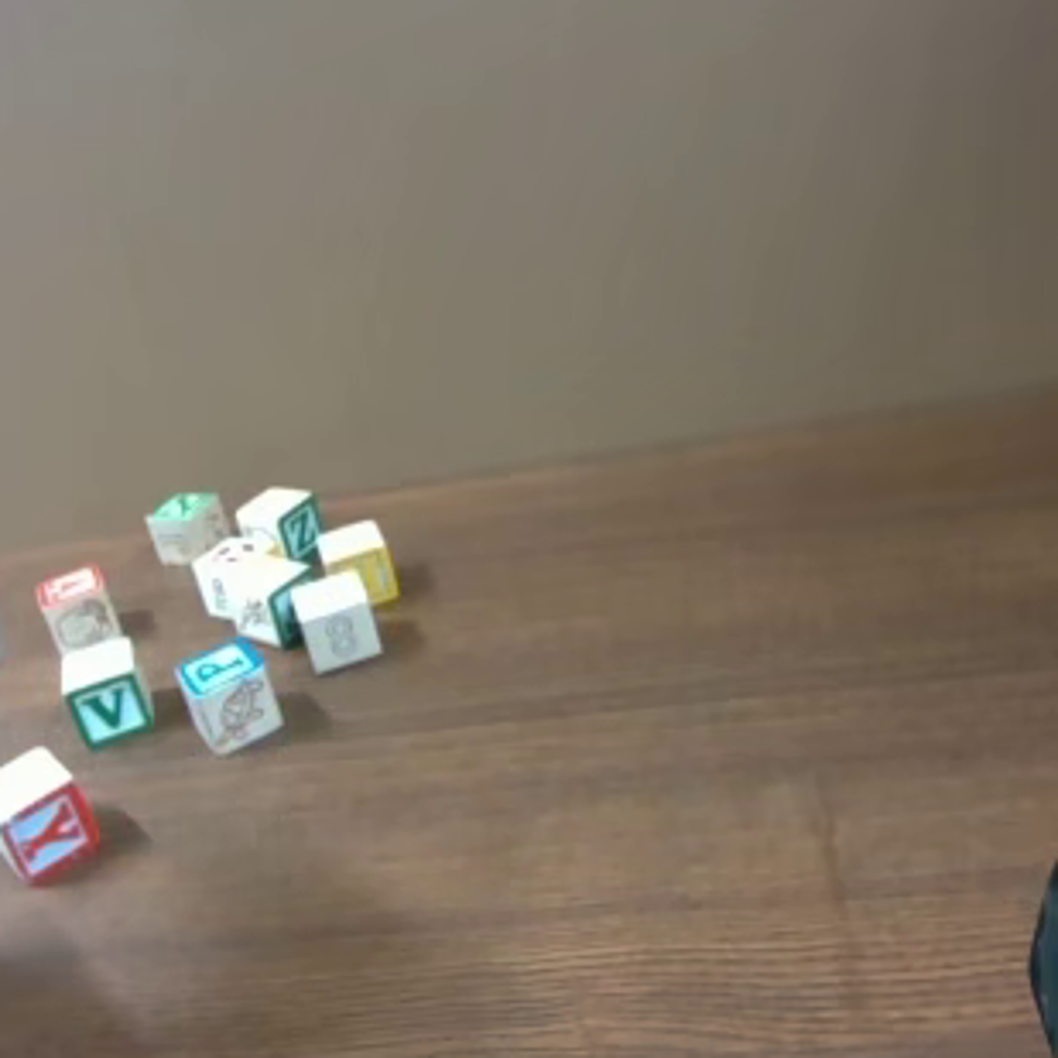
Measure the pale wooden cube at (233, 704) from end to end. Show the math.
Actual size ≈ 3.9 cm
Endpoints: (210, 650), (249, 741)
Size in the image = √((249 - 210)² + (741 - 650)²) = 99 px
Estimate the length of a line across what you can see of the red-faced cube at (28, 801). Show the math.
Actual size ≈ 4.3 cm
Endpoints: (6, 763), (67, 867)
Size in the image = √((67 - 6)² + (867 - 763)²) = 121 px
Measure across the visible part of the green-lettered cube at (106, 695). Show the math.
Actual size ≈ 4.0 cm
Endpoints: (90, 648), (122, 738)
Size in the image = √((122 - 90)² + (738 - 648)²) = 96 px
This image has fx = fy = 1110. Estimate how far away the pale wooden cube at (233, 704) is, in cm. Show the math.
Distance = focal length · actual size / size in the image = 1110 · 3.9 / 99 = 43.7 cm
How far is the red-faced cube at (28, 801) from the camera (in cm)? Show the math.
Distance = focal length · actual size / size in the image = 1110 · 4.3 / 121 = 39.4 cm
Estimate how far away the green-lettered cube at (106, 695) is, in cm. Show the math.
Distance = focal length · actual size / size in the image = 1110 · 4.0 / 96 = 46.2 cm
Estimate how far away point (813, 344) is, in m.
0.607
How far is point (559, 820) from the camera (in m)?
0.369
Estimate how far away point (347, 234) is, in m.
0.587
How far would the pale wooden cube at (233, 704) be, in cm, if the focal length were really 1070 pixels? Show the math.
Distance = focal length · actual size / size in the image = 1070 · 3.9 / 99 = 42.2 cm
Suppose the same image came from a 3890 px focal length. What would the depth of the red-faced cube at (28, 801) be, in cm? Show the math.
Distance = focal length · actual size / size in the image = 3890 · 4.3 / 121 = 138.2 cm
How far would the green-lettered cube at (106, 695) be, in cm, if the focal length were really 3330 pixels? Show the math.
Distance = focal length · actual size / size in the image = 3330 · 4.0 / 96 = 138.8 cm
